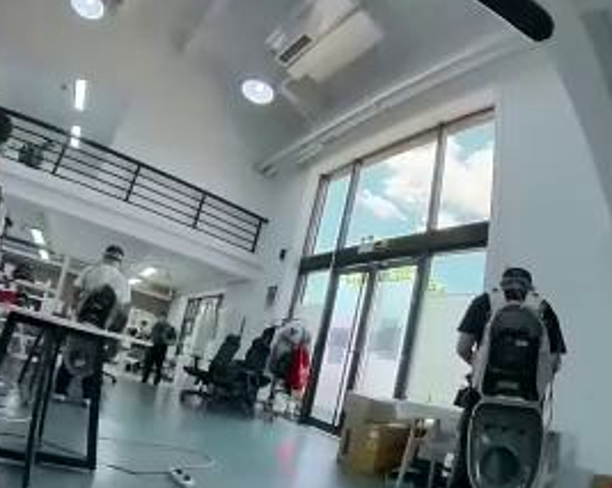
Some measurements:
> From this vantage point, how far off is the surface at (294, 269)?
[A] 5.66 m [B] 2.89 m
[A]
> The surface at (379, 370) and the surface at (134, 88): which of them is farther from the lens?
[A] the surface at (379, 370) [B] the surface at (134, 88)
[B]
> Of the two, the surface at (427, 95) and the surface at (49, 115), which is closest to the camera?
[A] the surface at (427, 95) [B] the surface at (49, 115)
[A]
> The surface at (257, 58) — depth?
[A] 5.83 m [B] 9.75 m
[A]
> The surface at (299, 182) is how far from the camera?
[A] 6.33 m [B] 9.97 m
[A]
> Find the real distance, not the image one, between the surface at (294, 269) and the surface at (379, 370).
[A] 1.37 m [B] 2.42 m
[B]
